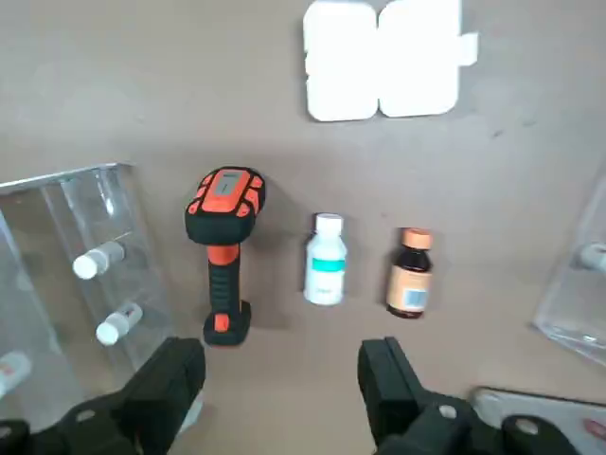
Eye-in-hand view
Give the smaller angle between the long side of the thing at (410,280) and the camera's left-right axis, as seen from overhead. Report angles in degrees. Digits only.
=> 85
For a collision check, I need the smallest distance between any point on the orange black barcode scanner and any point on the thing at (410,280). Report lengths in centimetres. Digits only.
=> 15.6
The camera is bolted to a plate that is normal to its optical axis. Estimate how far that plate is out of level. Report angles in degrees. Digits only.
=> 15
